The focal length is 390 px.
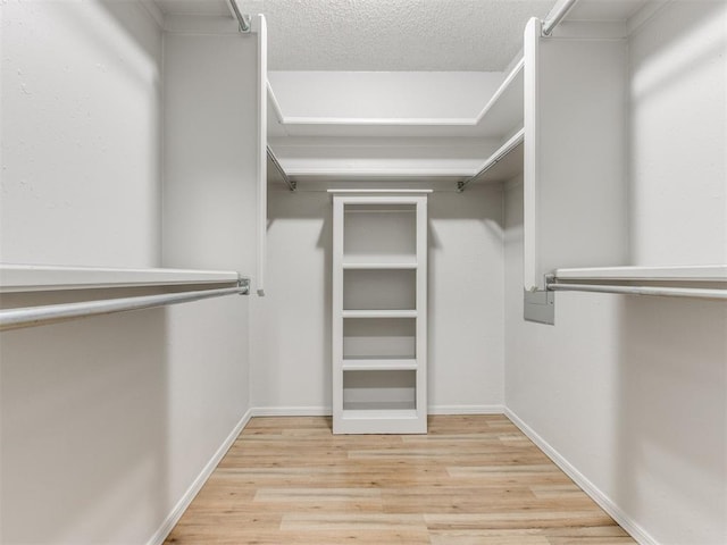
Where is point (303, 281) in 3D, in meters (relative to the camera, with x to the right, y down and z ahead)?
(-0.39, 0.06, 2.52)

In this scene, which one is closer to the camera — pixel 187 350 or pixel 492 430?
pixel 187 350

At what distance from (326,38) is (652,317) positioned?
203cm

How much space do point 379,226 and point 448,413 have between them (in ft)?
4.27

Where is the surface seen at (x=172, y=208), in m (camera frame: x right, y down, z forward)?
(-0.65, -0.22, 1.31)

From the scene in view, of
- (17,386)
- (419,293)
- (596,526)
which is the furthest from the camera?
(419,293)

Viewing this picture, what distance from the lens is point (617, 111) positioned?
4.26ft

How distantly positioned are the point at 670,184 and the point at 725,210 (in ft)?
0.66

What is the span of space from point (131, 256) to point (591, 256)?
1457mm

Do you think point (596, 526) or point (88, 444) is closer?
point (88, 444)

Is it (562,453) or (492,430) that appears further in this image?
(492,430)

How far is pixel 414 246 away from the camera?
2510mm

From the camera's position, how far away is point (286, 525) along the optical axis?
4.67ft

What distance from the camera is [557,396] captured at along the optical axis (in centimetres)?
190

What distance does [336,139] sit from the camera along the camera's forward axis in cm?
244

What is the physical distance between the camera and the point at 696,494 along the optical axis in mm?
1094

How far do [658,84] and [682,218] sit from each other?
0.43 metres

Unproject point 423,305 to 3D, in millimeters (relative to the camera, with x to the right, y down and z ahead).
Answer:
(348, 196, 2260)

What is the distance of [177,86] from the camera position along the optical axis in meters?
1.31

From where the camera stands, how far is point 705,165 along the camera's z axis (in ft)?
3.52

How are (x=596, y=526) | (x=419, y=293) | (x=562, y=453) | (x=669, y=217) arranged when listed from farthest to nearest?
(x=419, y=293) → (x=562, y=453) → (x=596, y=526) → (x=669, y=217)

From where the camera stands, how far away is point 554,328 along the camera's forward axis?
6.33ft

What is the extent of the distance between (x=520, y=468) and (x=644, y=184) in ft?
4.44
